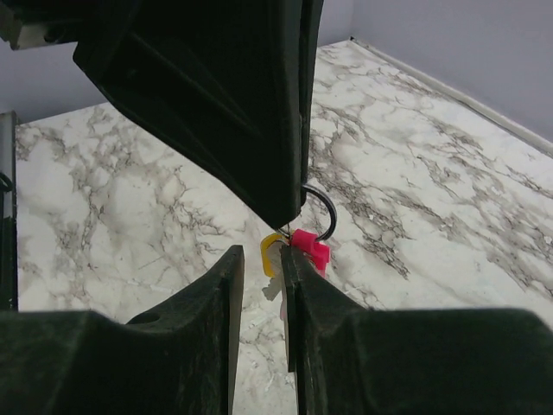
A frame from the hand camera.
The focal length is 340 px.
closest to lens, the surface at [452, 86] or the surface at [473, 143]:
surface at [473, 143]
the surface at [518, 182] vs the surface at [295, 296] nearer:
surface at [295, 296]
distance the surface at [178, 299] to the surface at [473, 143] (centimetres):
55.9
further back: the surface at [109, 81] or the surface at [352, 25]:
surface at [352, 25]
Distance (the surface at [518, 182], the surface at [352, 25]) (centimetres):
56.8
